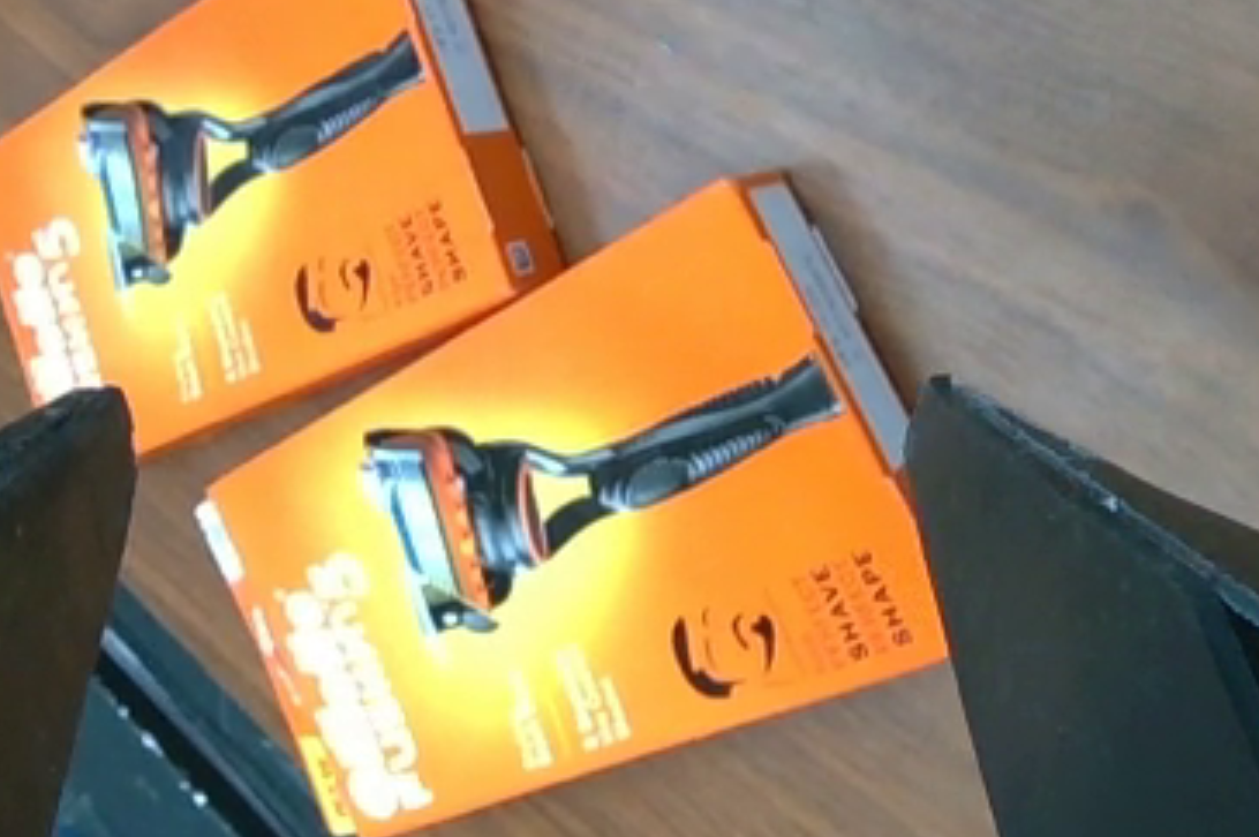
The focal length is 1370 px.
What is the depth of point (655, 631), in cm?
28.7
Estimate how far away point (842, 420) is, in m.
0.256
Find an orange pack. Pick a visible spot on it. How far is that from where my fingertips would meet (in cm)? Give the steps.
Where the fingertips would meet: at (516, 413), depth ≈ 14.9 cm
Orange pack: at (607, 537), depth ≈ 29.1 cm
Forward = object depth − fingertip depth = 29.1 − 14.9 = 14.2 cm
Right of the fingertips ≈ 1.8 cm
Down from the fingertips ≈ 4.4 cm
Total distance = √(forward² + right² + down²) = √(14.2² + 1.8² + 4.4²) = 15.0 cm
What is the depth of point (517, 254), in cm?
30.2
